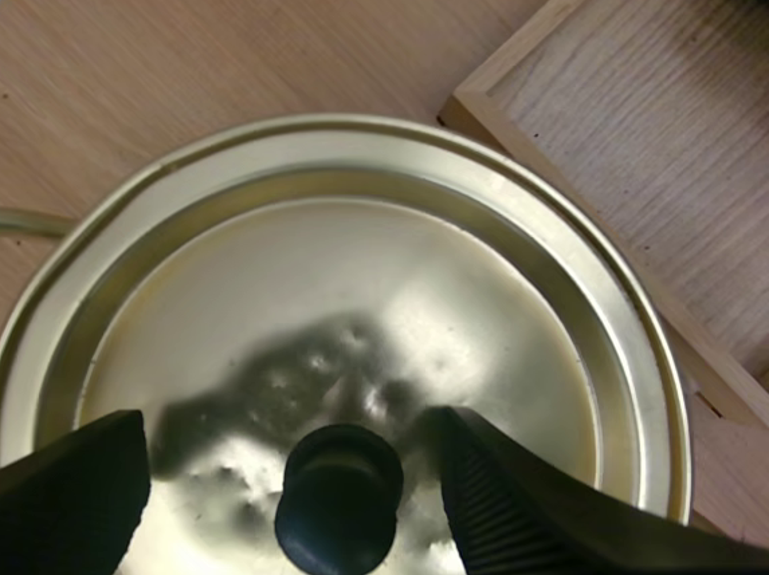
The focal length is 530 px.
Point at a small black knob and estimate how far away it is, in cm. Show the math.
Location: (337, 500)
Opposite edges: (281, 493), (397, 512)
Size in pixels = sqrt((397 - 281)^2 + (512 - 493)^2) = 118 px
Actual size ≈ 2.1 cm
Distance = focal length * actual size / size in pixels = 530 * 2.1 / 118 = 9.4 cm
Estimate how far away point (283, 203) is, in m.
0.13
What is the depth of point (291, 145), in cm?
12.4
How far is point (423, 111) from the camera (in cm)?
19.9
